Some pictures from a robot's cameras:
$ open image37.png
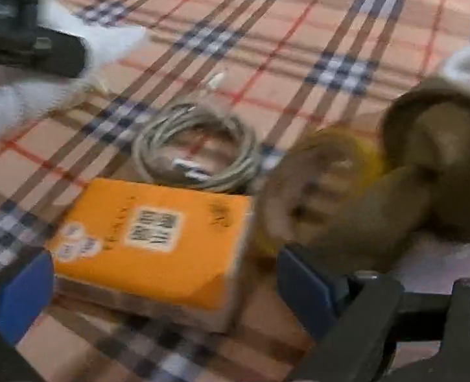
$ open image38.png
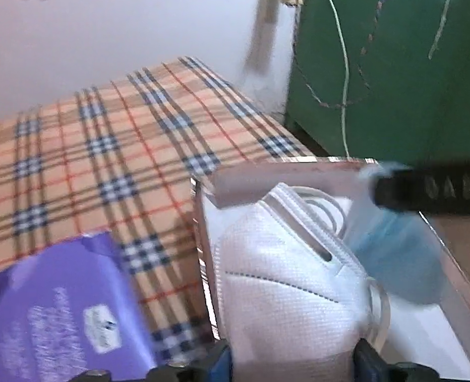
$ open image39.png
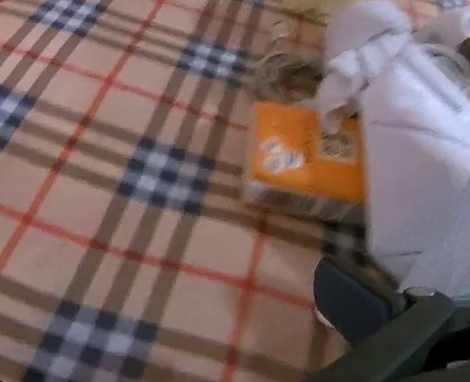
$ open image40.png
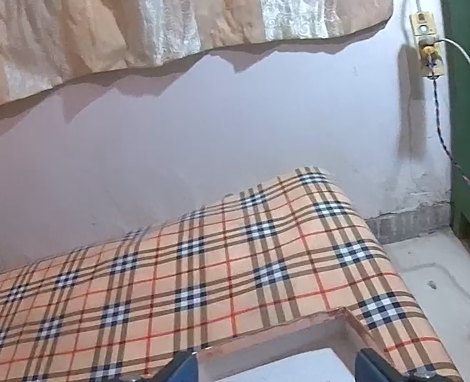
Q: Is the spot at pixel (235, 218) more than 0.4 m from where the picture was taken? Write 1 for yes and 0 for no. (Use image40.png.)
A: 1
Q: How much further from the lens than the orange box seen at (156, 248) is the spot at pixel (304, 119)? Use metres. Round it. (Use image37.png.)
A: 0.09
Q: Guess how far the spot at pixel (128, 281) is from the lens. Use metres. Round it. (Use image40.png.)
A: 0.51
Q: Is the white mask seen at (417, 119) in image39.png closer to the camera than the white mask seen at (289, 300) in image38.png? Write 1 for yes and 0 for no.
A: 0
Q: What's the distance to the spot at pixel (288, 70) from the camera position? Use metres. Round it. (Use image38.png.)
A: 1.23
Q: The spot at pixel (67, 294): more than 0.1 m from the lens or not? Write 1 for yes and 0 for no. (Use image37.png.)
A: 1
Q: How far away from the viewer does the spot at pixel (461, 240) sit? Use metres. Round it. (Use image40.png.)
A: 1.05
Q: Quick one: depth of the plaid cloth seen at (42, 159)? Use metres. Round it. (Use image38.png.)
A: 0.42
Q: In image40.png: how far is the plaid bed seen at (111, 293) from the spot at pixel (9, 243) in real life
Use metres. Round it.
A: 0.83
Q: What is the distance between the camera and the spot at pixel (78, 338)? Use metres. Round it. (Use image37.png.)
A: 0.18
